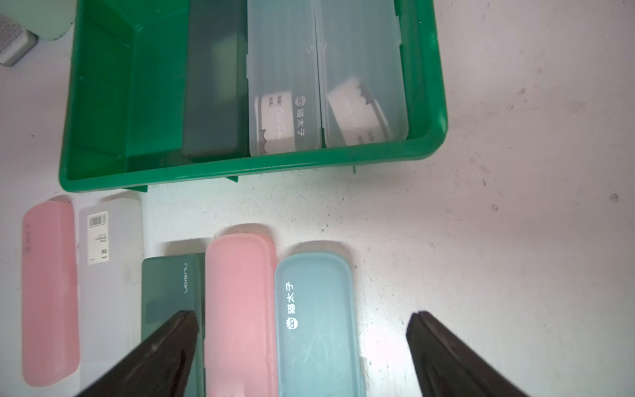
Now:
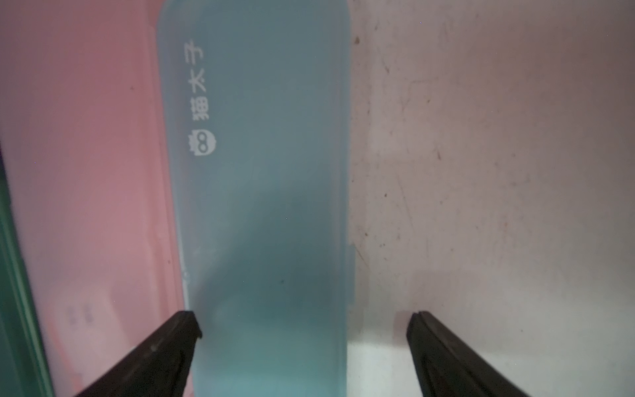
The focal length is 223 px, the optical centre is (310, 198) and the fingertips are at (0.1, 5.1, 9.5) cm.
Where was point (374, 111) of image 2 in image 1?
[367, 298]
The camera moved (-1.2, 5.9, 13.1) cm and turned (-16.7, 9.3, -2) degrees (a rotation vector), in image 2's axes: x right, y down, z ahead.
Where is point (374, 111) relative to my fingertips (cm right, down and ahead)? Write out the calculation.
Match in image 1: (367, 298)
Lens distortion: small, but non-square pixels can throw off triangulation
Estimated depth ≈ 9.8 cm
Right of the camera ≈ 2.8 cm
Down from the camera ≈ -3.5 cm
Offset = (right, down, depth) - fingertips = (2.8, -3.5, 9.8) - (0.1, 5.1, 9.5) = (2.7, -8.6, 0.3) cm
If I closed now, would that point be between the fingertips? no
